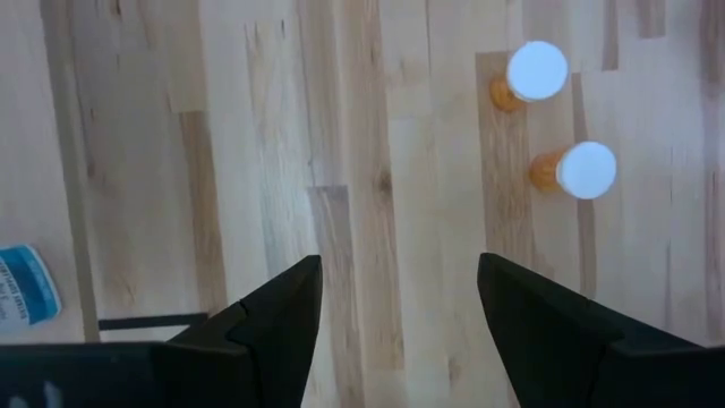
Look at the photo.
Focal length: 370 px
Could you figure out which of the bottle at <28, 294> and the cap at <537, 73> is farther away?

the cap

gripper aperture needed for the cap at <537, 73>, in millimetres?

~48 mm

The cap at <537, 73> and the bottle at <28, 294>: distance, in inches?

~14 in

